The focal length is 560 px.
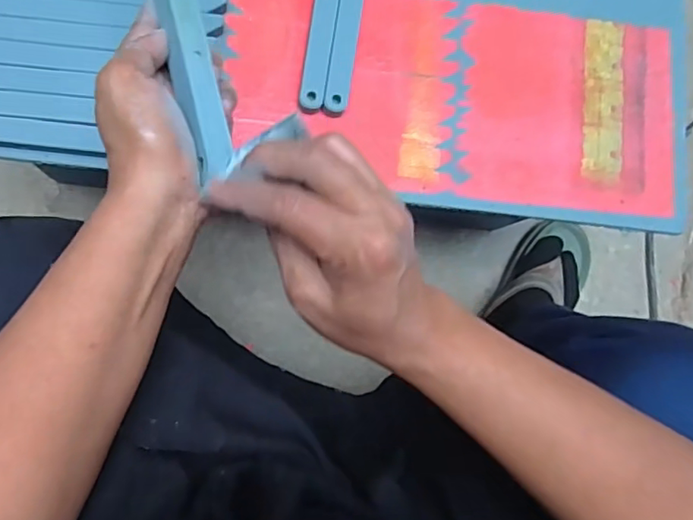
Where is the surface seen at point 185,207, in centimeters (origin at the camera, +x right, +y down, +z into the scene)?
(-7.8, -2.5, 26.2)

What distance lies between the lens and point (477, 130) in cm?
49.1

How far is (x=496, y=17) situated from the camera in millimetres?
506

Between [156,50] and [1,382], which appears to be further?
[156,50]

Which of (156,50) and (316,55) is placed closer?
(156,50)

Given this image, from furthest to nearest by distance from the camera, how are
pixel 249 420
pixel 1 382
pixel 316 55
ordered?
pixel 316 55
pixel 249 420
pixel 1 382

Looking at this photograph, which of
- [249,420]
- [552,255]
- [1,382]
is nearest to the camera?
[1,382]

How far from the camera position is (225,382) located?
0.37 m

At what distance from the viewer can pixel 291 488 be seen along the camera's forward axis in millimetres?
360

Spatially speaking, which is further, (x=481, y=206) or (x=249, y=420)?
(x=481, y=206)

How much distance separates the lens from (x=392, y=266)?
0.819 ft

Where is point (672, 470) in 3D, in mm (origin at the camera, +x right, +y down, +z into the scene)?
(151, 99, 292)

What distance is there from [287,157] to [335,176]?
22 millimetres

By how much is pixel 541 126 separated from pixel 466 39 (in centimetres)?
9.9

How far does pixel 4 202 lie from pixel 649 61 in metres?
0.71

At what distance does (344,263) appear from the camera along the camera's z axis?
24.6 cm

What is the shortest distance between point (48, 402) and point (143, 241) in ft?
0.27

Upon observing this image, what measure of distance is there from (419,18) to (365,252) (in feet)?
1.08

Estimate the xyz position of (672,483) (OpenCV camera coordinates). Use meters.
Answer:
(0.149, 0.104, 0.288)

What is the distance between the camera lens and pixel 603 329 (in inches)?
15.77

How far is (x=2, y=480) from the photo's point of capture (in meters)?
0.22

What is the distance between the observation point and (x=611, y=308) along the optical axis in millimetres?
838

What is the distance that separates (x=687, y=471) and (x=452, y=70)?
1.108ft
